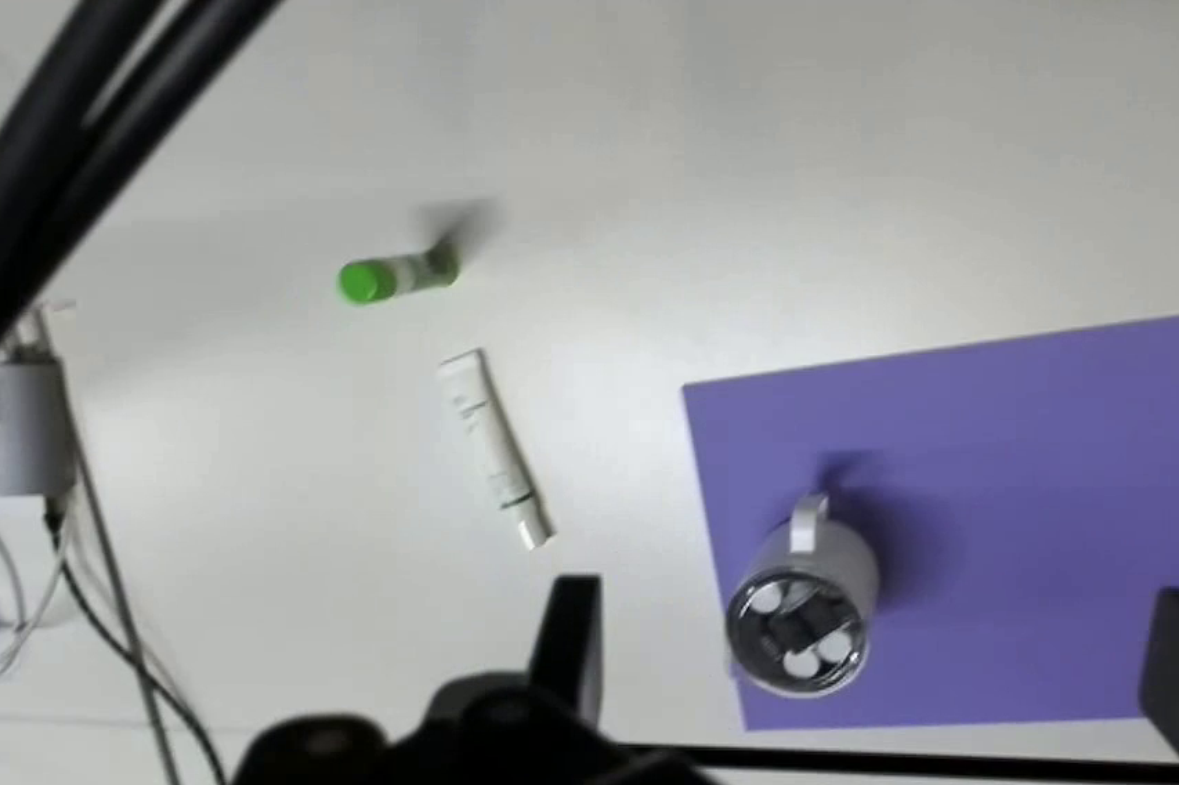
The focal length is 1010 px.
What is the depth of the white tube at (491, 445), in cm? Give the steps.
Physical span: about 14.4 cm
Edges: (456, 356), (532, 549)
Apparent span = sqrt((532 - 456)^2 + (549 - 356)^2) = 207 px
Distance = focal length * physical span / apparent span = 1010 * 14.4 / 207 = 70.3 cm
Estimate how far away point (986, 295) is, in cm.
61.1
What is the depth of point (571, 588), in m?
0.148
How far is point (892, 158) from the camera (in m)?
0.601
